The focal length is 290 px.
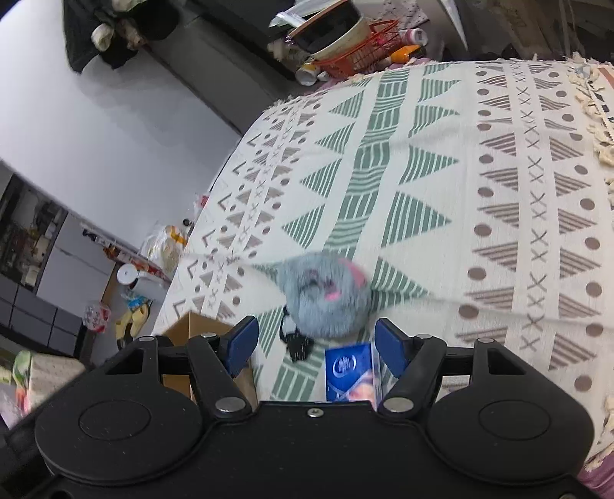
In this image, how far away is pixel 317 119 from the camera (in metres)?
0.492

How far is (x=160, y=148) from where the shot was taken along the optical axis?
1258mm

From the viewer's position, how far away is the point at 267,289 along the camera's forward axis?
1.244ft

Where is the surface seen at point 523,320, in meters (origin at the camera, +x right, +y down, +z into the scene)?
(0.169, 0.055, 0.184)

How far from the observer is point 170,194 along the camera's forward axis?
4.393 feet

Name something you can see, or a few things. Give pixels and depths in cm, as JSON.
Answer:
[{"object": "blue tissue pack", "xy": [351, 370], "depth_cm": 23.7}, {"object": "cover", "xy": [480, 192], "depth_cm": 25.6}]

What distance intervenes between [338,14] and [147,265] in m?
1.588

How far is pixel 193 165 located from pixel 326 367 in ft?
4.818

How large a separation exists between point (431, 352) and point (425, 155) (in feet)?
0.970

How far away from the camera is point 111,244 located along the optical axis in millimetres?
1373

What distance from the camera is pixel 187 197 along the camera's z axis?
1415 millimetres

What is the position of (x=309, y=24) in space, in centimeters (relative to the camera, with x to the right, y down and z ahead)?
(-1.1, -42.3, 40.5)

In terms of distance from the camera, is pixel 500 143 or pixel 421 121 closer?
pixel 500 143

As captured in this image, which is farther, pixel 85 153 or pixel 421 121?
pixel 85 153

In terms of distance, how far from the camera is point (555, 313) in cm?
16.9

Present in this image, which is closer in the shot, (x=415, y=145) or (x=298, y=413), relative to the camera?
(x=298, y=413)

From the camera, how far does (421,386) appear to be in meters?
0.063

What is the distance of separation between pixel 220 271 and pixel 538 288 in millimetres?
439
